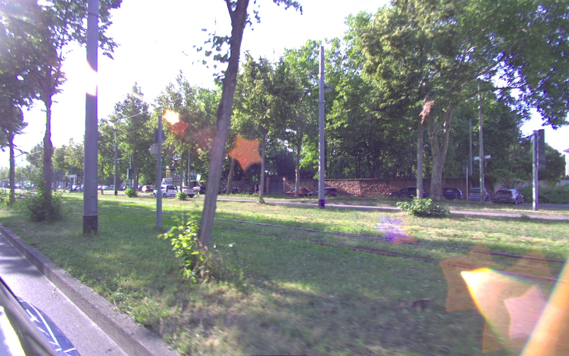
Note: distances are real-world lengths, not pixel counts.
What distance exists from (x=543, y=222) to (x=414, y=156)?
1186 inches

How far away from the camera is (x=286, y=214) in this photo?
14912 mm

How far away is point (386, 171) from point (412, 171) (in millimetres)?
3566

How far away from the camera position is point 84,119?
25.3ft

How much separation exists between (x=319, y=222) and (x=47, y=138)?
10328 millimetres

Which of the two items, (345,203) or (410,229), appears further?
(345,203)

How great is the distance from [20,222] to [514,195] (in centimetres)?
3450

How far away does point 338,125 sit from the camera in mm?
22750

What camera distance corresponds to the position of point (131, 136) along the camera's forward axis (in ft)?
100

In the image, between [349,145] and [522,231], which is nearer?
[522,231]

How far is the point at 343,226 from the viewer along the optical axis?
9663 millimetres

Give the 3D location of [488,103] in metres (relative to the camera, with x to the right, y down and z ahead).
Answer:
(18.17, -6.17, 25.77)

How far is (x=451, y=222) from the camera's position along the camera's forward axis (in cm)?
1074

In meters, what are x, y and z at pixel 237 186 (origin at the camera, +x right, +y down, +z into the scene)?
(-8.51, 1.84, 58.64)

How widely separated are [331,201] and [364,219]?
17150 millimetres

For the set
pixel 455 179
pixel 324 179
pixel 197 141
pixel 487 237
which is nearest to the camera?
pixel 487 237

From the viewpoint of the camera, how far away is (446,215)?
39.1 ft

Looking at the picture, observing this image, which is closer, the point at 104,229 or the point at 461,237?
the point at 461,237

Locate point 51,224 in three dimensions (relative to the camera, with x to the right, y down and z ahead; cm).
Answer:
(-789, 158, 1020)

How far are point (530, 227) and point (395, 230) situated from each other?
4.50 meters

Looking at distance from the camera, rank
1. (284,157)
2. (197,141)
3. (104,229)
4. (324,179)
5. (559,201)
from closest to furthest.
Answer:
(104,229) → (324,179) → (197,141) → (559,201) → (284,157)

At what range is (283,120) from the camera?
18.8 metres

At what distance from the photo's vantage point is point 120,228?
31.8 ft
